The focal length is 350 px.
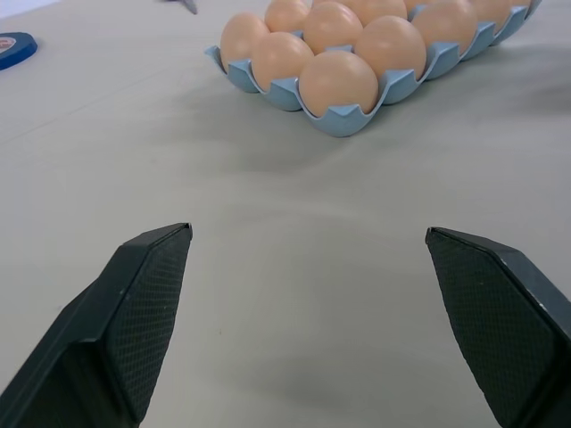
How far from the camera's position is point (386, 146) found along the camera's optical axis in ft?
0.743

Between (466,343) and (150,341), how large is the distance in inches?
2.79

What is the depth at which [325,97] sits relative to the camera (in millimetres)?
203

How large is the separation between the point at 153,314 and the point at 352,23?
0.770ft

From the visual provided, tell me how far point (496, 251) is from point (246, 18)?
0.249 metres

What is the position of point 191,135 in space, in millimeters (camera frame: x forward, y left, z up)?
(253, 67, 57)

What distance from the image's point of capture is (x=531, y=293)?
0.063m

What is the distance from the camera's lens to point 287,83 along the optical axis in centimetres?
21.9

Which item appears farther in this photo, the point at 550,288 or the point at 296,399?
the point at 296,399

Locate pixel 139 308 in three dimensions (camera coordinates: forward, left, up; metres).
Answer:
(0.067, 0.028, -0.018)

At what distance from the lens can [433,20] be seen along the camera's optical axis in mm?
234

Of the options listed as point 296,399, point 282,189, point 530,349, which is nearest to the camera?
point 530,349

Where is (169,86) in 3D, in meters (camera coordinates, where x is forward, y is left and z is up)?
(0.312, 0.102, 0.115)

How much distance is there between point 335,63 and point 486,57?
16.8 centimetres

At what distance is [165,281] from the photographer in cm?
8.2

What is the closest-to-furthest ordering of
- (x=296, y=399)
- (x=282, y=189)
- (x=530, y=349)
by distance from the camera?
1. (x=530, y=349)
2. (x=296, y=399)
3. (x=282, y=189)

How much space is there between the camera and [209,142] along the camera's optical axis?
246 mm

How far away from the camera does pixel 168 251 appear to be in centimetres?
8.4

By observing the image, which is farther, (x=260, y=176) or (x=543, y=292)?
(x=260, y=176)

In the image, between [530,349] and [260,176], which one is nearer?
[530,349]

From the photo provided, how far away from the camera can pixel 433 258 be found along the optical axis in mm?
101

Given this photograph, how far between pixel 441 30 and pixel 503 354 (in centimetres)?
23.1

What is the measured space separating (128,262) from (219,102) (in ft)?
0.765
